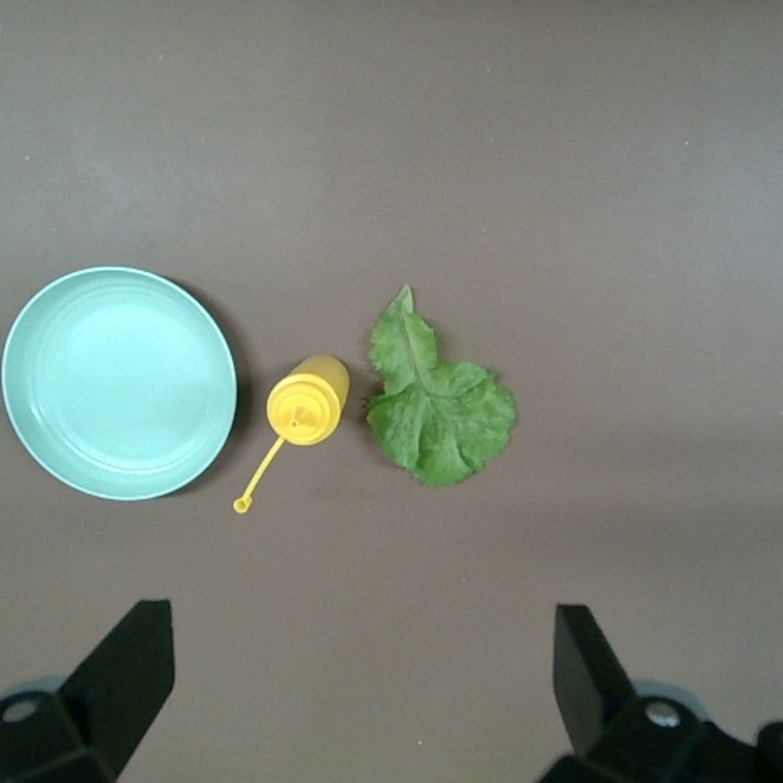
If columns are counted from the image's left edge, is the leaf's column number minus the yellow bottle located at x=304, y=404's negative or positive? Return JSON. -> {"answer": "positive"}
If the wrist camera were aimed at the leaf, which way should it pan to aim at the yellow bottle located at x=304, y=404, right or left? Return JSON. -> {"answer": "left"}
